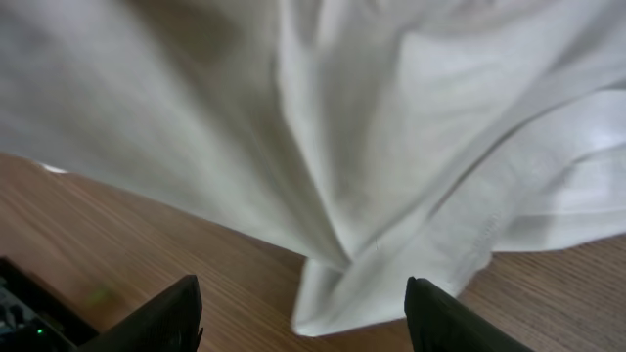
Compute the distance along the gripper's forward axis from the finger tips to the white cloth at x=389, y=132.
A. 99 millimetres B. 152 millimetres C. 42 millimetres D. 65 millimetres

A

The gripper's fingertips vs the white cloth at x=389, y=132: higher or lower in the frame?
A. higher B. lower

B

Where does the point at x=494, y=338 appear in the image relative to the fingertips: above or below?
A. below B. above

A

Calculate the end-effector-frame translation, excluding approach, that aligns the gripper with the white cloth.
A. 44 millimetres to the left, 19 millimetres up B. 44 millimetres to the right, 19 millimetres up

B

